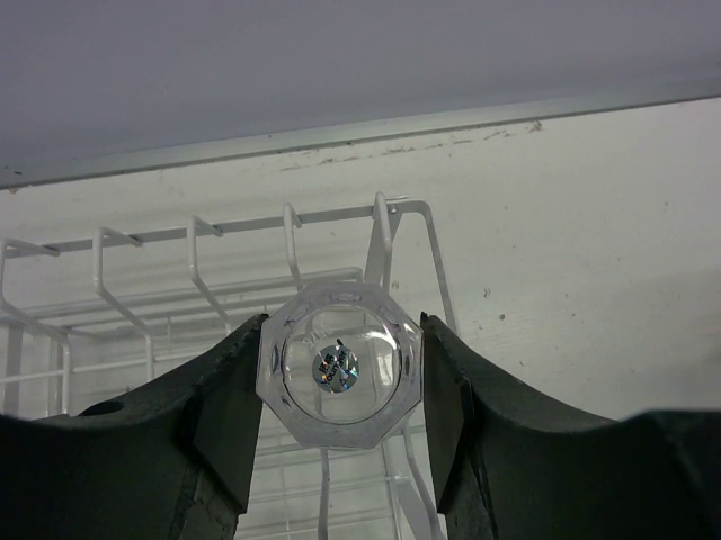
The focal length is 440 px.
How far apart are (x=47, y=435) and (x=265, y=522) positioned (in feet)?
1.309

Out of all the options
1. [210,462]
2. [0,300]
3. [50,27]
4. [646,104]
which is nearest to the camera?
[210,462]

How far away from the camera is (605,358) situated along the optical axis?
1.387 ft

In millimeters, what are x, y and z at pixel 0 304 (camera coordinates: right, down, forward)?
(-341, 29, 403)

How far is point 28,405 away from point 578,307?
0.534 meters

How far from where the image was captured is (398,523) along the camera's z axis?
0.384m

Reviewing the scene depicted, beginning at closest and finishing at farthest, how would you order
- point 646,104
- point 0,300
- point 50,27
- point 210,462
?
point 210,462 → point 50,27 → point 0,300 → point 646,104

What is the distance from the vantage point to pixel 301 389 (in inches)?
4.97

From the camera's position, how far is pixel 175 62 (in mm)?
380

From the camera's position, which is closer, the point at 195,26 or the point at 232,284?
the point at 195,26

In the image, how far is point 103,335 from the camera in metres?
0.421

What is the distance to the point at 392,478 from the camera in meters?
0.392

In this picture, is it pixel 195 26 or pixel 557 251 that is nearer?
pixel 195 26

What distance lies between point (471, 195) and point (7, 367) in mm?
488

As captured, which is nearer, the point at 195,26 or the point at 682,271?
the point at 195,26

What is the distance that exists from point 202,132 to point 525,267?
369 mm

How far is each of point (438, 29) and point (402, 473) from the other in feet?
1.309

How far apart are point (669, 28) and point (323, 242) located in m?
0.406

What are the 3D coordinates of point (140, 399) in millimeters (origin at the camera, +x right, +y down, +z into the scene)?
(-42, 23, 80)

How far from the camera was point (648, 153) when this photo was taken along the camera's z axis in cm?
47.8

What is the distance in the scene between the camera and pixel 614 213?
1.509 ft

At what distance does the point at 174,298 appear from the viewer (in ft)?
1.410

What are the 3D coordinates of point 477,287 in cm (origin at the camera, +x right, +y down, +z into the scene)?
(10.9, 1.4, 43.9)
